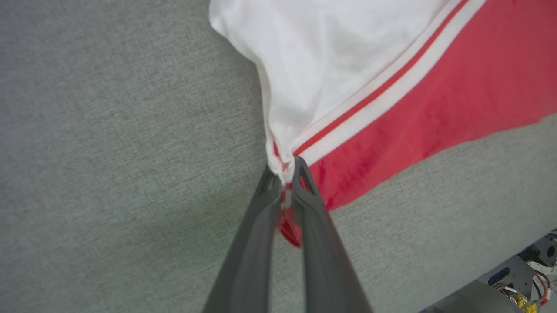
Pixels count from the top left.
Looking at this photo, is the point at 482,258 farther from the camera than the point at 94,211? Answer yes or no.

yes

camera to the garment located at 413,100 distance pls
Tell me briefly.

Roughly 121 millimetres.

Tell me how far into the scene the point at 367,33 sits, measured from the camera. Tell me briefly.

Depth: 109 millimetres.

